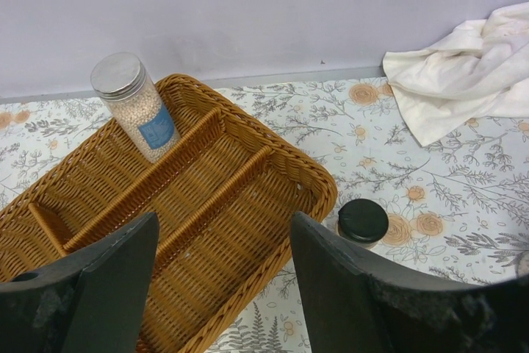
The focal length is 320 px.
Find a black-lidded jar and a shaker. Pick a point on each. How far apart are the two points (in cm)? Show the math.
Black-lidded jar: at (362, 219), depth ≈ 27.5 cm
Shaker: at (133, 103), depth ≈ 33.8 cm
Gap in the image plane ≈ 24.6 cm
Depth gap = 33.8 - 27.5 = 6.3 cm
Straight-line distance = √(gap in the image plane² + depth gap²) = √(24.6² + 6.3²) = 25.4 cm
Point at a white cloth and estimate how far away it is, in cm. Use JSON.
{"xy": [469, 66], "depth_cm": 40.0}
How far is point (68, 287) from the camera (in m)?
0.067
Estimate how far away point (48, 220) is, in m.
0.392
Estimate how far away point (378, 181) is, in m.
0.396
